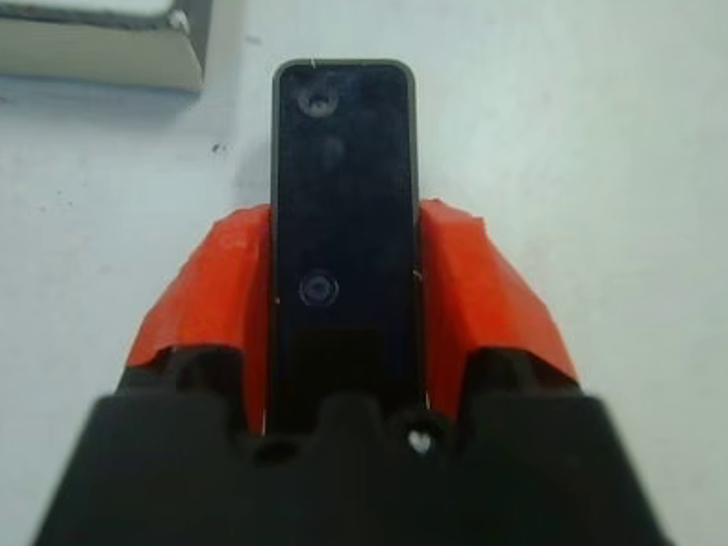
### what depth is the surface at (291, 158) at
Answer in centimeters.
I'd say 10.9 cm.

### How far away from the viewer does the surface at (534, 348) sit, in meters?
Close to 0.077 m.

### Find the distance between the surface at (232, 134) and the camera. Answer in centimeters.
It's 12.4 cm away.

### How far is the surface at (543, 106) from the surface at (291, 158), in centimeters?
About 6.6 cm, straight-line.

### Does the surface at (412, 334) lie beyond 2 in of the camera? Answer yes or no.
Yes

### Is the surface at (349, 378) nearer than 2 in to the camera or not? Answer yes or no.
No

